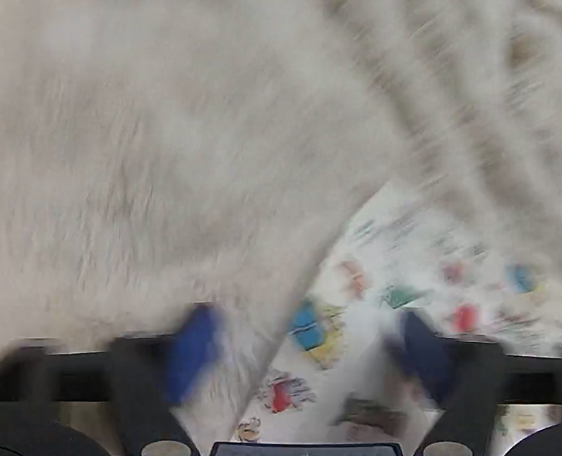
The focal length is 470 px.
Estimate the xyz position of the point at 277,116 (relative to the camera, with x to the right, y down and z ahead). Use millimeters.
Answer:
(-2, -43, 182)

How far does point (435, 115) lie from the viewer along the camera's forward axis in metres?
0.22

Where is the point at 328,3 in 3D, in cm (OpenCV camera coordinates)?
(2.5, -12.0, 23.4)

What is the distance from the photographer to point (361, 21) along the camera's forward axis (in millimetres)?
235

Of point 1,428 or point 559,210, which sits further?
point 559,210

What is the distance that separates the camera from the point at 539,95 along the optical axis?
0.843ft

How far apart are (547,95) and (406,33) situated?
0.10 m

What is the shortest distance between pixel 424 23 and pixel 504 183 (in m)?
0.11

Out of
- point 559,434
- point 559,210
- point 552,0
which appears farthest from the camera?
point 552,0

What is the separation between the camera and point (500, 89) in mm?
248

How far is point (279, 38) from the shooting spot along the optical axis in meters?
0.20

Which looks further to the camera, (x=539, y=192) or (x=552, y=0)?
(x=552, y=0)

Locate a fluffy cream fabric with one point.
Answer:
(102, 104)

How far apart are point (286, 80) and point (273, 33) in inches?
1.13

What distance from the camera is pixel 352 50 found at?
0.22m

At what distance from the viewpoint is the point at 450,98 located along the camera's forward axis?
0.761 feet

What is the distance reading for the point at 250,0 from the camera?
20.8cm

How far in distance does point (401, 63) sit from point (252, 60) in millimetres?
87
